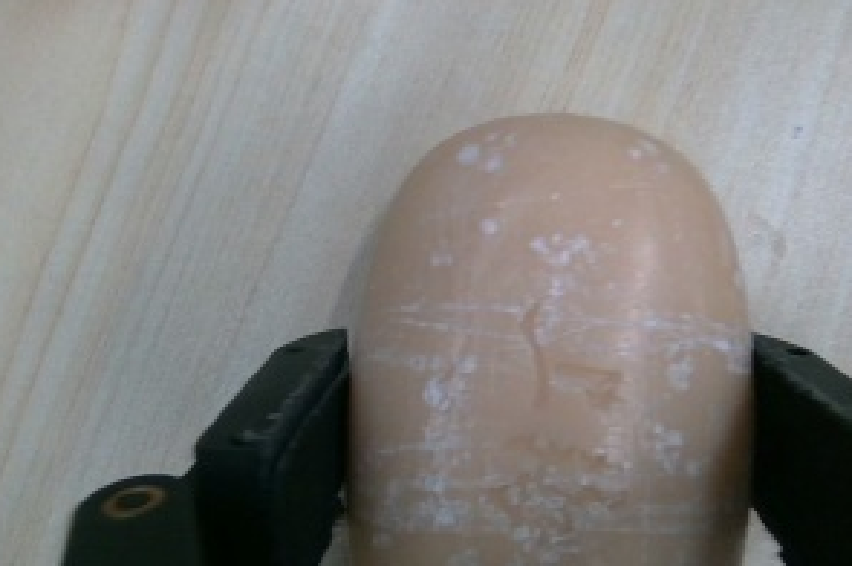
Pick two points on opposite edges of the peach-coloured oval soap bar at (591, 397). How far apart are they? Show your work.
Actual span ≈ 5.1 cm
Edges: (353, 397), (749, 397)
Span in pixels = 749 − 353 = 396 px
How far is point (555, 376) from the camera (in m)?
0.073
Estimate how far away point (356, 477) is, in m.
0.081
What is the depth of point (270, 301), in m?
0.110
